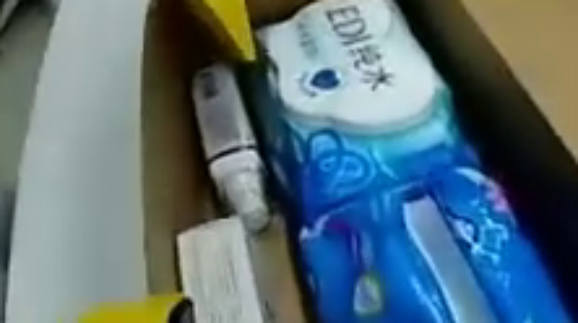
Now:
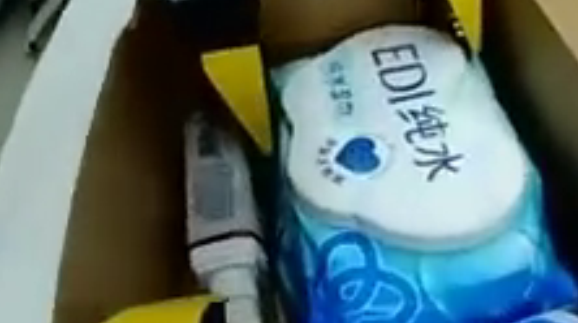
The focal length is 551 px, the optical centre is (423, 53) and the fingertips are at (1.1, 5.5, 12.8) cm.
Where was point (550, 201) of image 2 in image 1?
[458, 103]
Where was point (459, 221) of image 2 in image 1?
[394, 114]
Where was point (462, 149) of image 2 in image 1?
[393, 70]
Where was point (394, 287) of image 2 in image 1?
[355, 160]
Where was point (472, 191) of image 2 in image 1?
[402, 95]
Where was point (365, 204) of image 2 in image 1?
[333, 108]
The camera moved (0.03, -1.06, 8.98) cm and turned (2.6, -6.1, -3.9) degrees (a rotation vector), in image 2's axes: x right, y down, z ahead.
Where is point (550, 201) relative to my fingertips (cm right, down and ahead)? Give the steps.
In image 1: (458, 103)
Lens distortion: too large to triangulate
Depth by eye: about 17.8 cm
Right of the camera: about 4.3 cm
Down from the camera: about 5.0 cm
Offset = (right, down, depth) - fingertips = (4.3, 5.0, 17.8) - (1.1, 5.5, 12.8) = (3.2, -0.5, 5.0) cm
Is that point where the fingertips would close? no
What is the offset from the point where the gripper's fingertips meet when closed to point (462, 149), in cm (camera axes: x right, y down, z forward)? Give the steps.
In image 1: (393, 70)
Lens distortion: small
Without the rotation = (393, 70) rotated by (-2.6, 6.1, 3.9) degrees = (450, 95)
Disparity in y = 95 - 149 = -54 px
Pixels from centre = 95 - 53 = 42 px
Depth = (focal length * move down - pixels from centre * move ahead) / disparity = (551 * (-1.06) - 42 * 8.98) / (-54) = (-584.06 - 377.16) / (-54) = -961.22 / (-54) = 17.8 cm
Right of the camera = (x - centre x) * depth / focal length = (462 - 423) * 17.8 / 551 = 1.3 cm
Down from the camera = (y - centre y) * depth / focal length = (149 - 53) * 17.8 / 551 = 3.1 cm
Offset = (right, down, depth) - fingertips = (1.3, 3.1, 17.8) - (1.1, 5.5, 12.8) = (0.2, -2.4, 5.0) cm
Is that point where the fingertips would close? no
